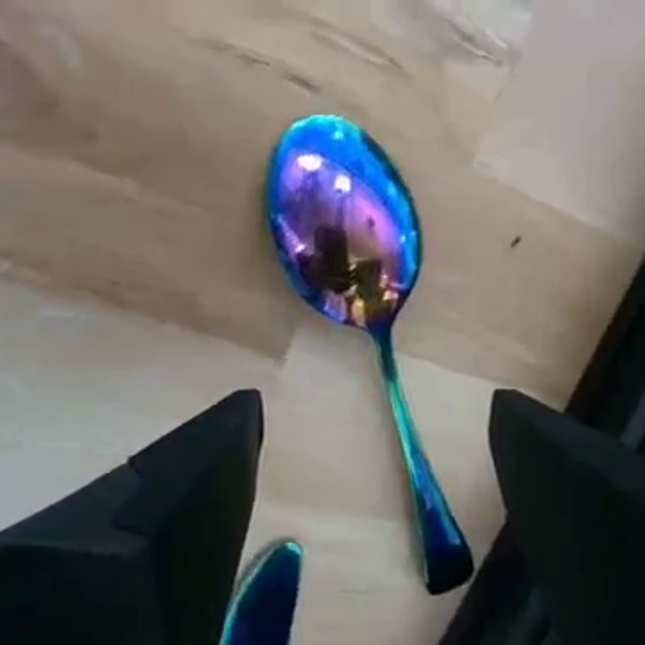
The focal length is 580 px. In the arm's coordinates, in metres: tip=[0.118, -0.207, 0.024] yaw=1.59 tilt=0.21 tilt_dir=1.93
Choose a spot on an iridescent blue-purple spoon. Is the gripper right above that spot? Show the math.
Iridescent blue-purple spoon: pixel (344, 226)
Spot straight below the gripper: (359, 368)
Offset right in the picture: about -0.004 m
Offset up in the picture: about 0.034 m
Picture right, in the arm's axes = (cos(yaw), sin(yaw)) = (cos(1.59), sin(1.59)) = (-0.019, 1.000)
Picture up, in the arm's axes = (-sin(yaw), cos(yaw)) = (-1.000, -0.019)
Move = offset right * picture right + offset up * picture up = -0.004 * (-0.019, 1.000) + 0.034 * (-1.000, -0.019) = (-0.034, -0.005) m
Target = tip + move = (0.118, -0.207) + (-0.034, -0.005) = (0.084, -0.212) m
Distance to move = sqrt((-0.034)^2 + (-0.005)^2) = 0.034 m
Lined up (within 0.02 m)? 0.034 >= 0.02, so no
